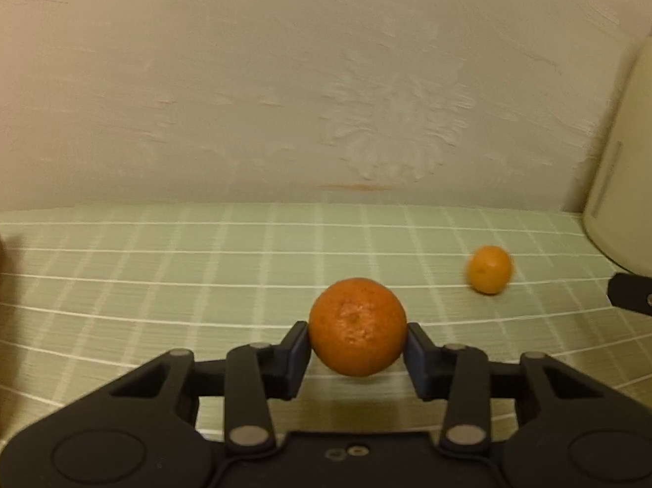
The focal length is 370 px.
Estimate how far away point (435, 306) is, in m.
0.23
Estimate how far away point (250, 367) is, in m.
0.09
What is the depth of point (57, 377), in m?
0.15
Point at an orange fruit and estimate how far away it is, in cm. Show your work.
Pixel: (358, 321)
Opposite edges: (308, 327), (406, 327)
Size in the image = 406 - 308 = 98 px
True size ≈ 3.9 cm
Depth = focal length × true size / size in the image = 370 × 3.9 / 98 = 14.7 cm
